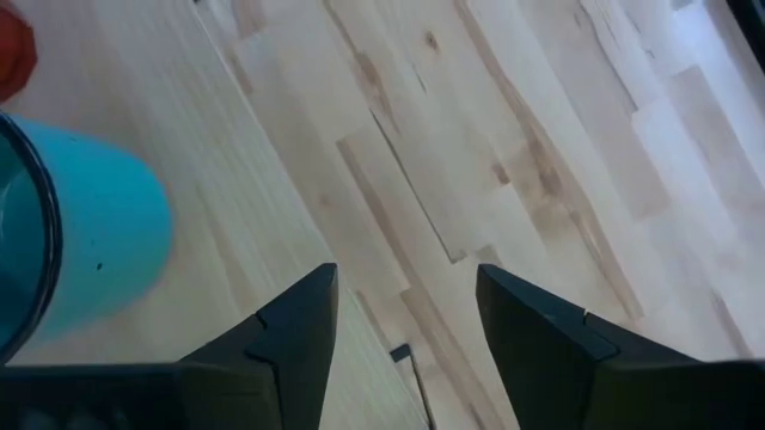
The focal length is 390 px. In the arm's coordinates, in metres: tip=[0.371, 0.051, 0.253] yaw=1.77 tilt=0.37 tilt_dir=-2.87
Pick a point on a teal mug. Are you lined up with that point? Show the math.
Teal mug: at (72, 227)
Going straight down, the gripper lands at: (401, 238)
Gap right in the picture ≈ -0.123 m
Gap up in the picture ≈ 0.015 m
Picture right, in the arm's axes = (cos(yaw), sin(yaw)) = (cos(1.77), sin(1.77)) = (-0.198, 0.980)
Picture up, in the arm's axes = (-sin(yaw), cos(yaw)) = (-0.980, -0.198)
Move = gap right * picture right + gap up * picture up = -0.123 * (-0.198, 0.980) + 0.015 * (-0.980, -0.198) = (0.010, -0.124) m
Target = tip + move = (0.371, 0.051) + (0.010, -0.124) = (0.381, -0.073) m
Distance to move = sqrt(0.010^2 + (-0.124)^2) = 0.124 m
Lined up (within 0.02 m)? 0.124 >= 0.02, so no
